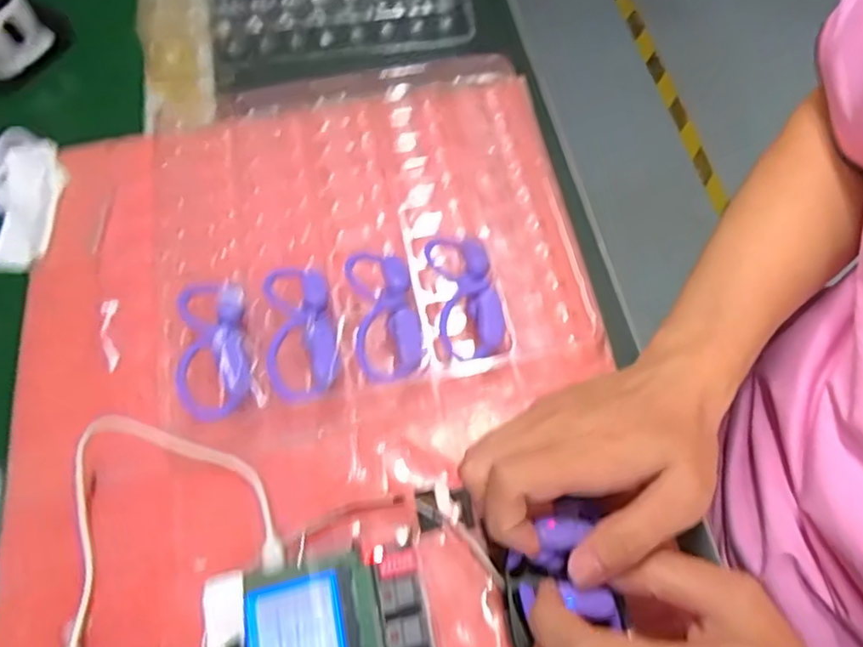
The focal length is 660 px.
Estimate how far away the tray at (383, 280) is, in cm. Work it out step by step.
Edge pixels: (159, 363), (589, 283)
Actual size ≈ 27.7 cm
Size in the image = sqrt((589 - 159)^2 + (363 - 283)^2) = 437 px
Distance from the camera = focal length * actual size / size in the image = 660 * 27.7 / 437 = 41.8 cm
